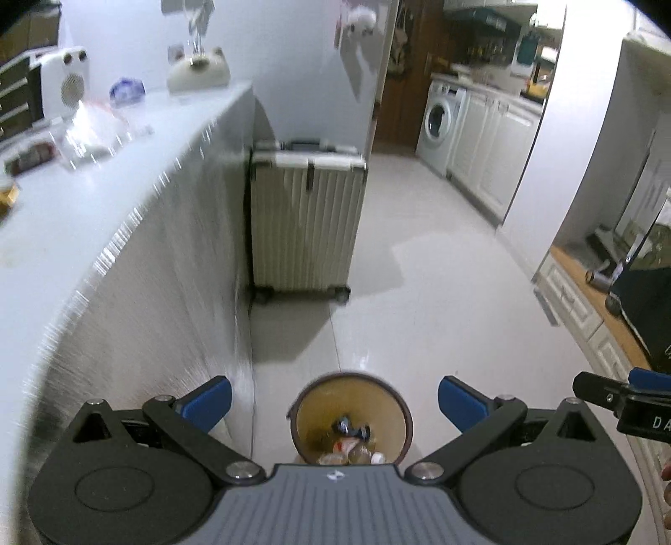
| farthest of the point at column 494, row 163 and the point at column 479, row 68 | point at column 479, row 68 |
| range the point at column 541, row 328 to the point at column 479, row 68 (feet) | 8.7 |
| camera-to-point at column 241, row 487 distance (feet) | 0.2 |
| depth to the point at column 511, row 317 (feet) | 4.1 |
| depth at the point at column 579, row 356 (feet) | 3.7 |
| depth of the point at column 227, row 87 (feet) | 2.1 |
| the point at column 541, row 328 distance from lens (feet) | 4.0 |
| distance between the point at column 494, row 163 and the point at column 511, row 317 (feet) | 3.7 |
